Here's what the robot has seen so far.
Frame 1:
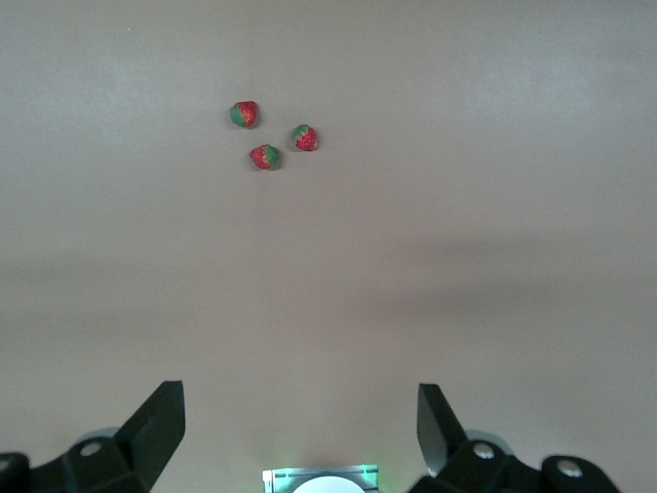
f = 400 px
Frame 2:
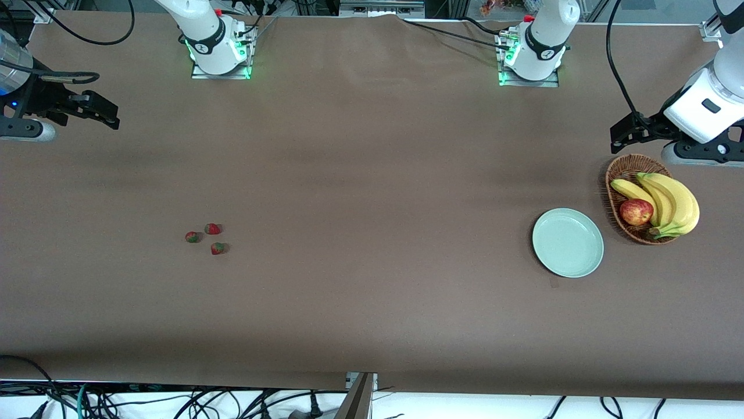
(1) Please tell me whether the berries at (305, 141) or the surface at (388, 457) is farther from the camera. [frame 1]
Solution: the surface at (388, 457)
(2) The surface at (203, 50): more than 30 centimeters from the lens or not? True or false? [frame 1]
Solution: true
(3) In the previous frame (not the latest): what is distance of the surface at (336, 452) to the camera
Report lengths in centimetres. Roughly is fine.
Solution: 67 centimeters
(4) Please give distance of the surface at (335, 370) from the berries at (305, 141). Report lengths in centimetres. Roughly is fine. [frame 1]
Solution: 35 centimeters
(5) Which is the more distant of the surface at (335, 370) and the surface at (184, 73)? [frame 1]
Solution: the surface at (335, 370)
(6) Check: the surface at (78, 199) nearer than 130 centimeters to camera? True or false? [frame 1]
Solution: true
